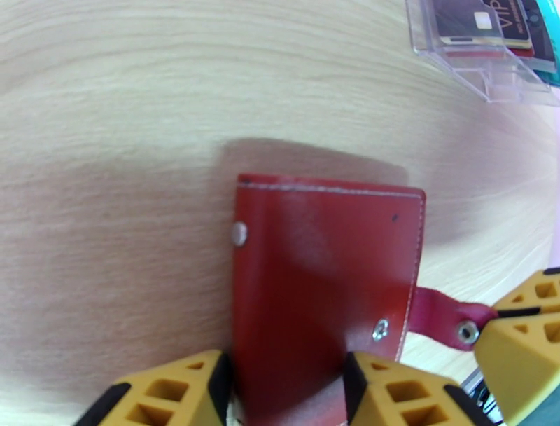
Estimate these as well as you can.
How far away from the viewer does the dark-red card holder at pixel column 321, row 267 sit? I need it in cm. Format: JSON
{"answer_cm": 8.2}
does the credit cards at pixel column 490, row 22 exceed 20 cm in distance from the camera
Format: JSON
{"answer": false}
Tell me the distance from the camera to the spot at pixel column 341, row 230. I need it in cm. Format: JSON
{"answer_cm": 8.4}
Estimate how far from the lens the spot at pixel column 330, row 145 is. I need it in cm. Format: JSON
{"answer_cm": 9.9}
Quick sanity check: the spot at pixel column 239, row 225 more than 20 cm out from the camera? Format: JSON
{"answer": false}
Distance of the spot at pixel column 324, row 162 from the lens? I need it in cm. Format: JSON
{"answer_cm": 9.9}
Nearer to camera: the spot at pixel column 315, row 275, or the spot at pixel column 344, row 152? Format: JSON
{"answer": "spot at pixel column 315, row 275"}
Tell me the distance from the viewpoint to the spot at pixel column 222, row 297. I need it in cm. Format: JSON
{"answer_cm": 8.9}
